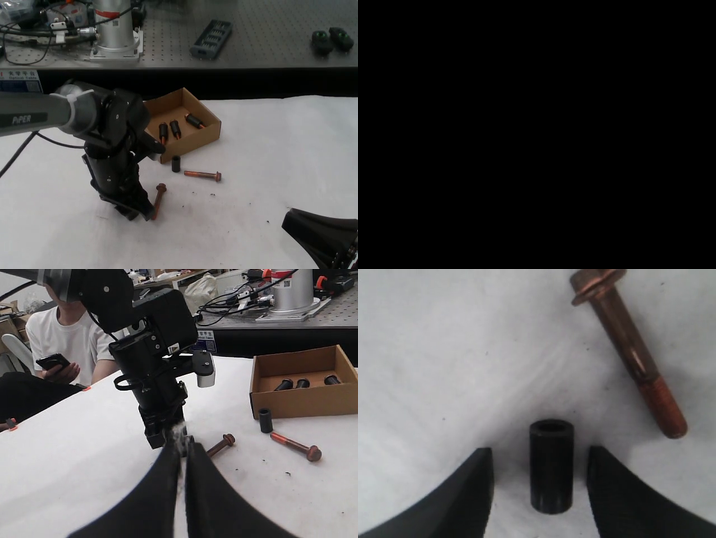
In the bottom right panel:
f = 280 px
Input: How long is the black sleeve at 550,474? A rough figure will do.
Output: 4 cm
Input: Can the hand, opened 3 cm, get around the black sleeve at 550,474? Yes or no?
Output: Yes
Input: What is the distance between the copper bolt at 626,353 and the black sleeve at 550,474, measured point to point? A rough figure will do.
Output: 5 cm
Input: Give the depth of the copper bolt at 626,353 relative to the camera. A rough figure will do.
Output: 11 cm
